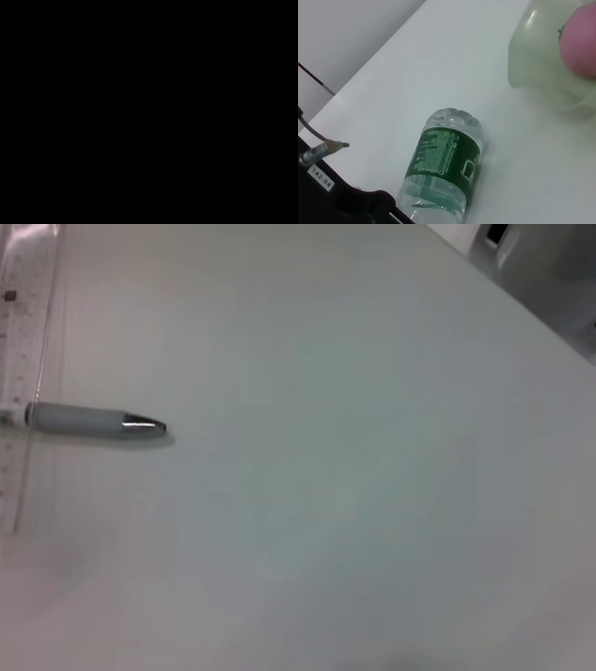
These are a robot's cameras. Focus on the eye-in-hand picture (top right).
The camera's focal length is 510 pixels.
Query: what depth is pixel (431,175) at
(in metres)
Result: 0.437 m
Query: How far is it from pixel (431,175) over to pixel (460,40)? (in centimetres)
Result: 30.7 cm
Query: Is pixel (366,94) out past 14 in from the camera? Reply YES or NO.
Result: YES
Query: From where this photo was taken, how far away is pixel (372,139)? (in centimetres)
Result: 67.1 cm
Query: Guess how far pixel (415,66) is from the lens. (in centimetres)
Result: 73.4 cm
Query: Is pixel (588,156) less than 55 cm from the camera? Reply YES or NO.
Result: YES
